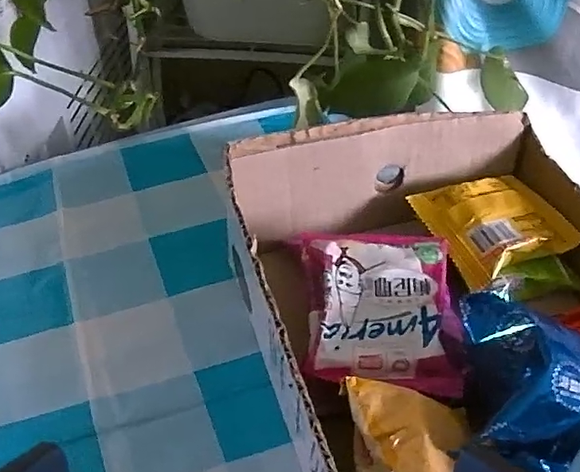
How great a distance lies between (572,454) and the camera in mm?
193

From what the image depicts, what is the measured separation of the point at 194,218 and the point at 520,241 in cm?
20.5

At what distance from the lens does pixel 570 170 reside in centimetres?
50.4

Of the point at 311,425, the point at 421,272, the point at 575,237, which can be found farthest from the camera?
the point at 575,237

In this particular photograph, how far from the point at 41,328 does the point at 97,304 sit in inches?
1.40

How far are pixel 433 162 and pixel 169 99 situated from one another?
512 millimetres

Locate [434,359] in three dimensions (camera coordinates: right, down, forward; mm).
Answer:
(62, 52, 245)

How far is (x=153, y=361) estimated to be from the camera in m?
0.30

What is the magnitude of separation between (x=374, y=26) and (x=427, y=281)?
20.6 centimetres

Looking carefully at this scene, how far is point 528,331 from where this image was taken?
0.21 meters

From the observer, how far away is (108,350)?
30.6cm

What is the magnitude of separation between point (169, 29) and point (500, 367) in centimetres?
56.0

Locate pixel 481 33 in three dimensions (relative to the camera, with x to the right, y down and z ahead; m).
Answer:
(0.147, -0.158, 0.426)

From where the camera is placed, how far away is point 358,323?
258 millimetres

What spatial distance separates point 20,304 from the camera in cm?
32.9

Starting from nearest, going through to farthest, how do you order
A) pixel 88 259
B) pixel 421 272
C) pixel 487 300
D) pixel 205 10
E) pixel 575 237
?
pixel 487 300, pixel 421 272, pixel 575 237, pixel 88 259, pixel 205 10

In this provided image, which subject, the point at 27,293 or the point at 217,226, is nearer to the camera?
the point at 27,293

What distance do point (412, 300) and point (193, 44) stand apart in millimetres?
477

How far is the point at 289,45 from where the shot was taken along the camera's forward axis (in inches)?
25.05

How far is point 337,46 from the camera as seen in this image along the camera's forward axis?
364mm

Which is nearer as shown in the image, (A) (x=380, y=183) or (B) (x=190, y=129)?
(A) (x=380, y=183)

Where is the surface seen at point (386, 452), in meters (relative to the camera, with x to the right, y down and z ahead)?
(0.035, 0.077, 0.202)
